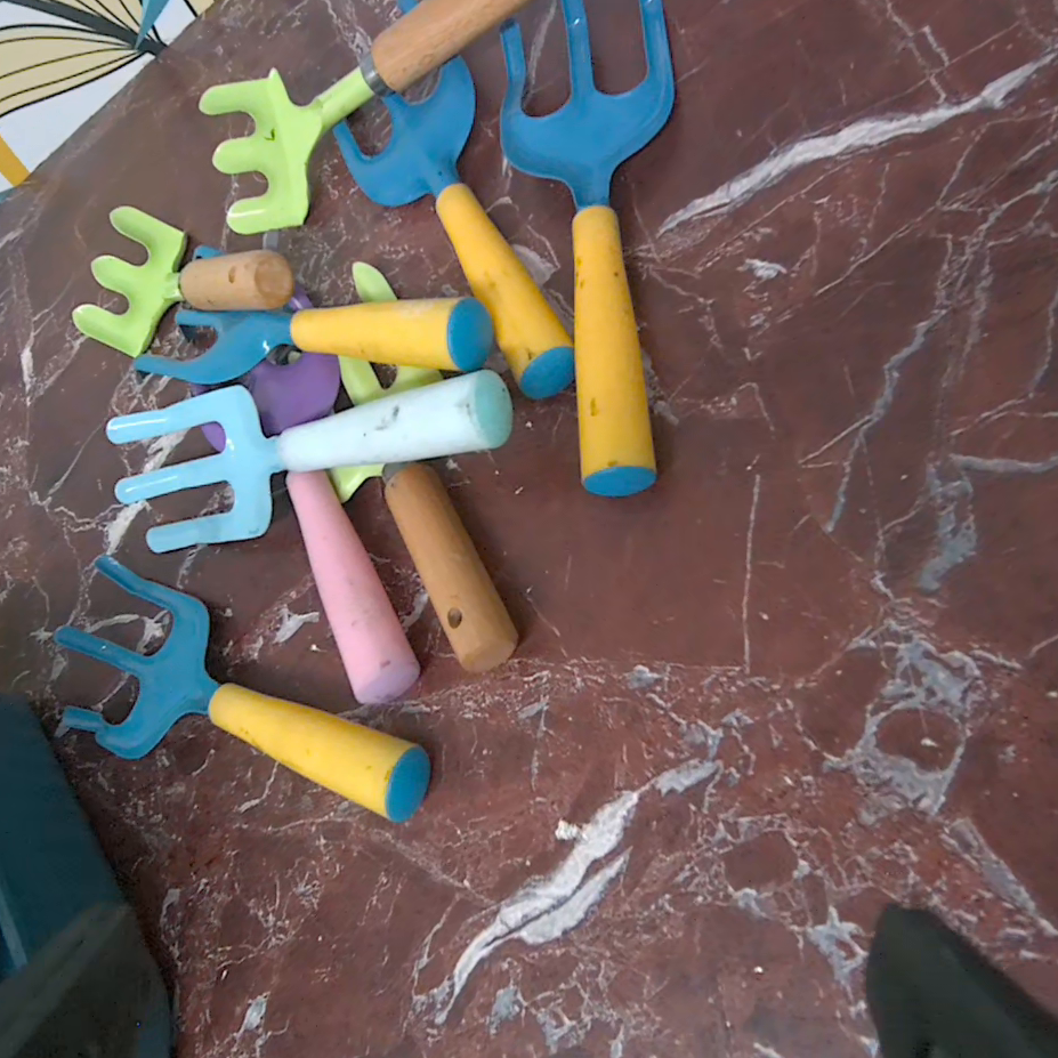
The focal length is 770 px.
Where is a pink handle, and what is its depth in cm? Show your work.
Position in the image: (355, 602)
Edge pixels: (308, 472), (394, 699)
Apparent size = sqrt((394 - 308)**2 + (699 - 472)**2) = 243 px
Real size ~ 10.0 cm
Distance from the camera = focal length * real size / apparent size = 770 * 10.0 / 243 = 31.7 cm
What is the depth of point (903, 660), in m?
0.226
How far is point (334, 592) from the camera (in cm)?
30.1
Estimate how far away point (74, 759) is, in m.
0.392
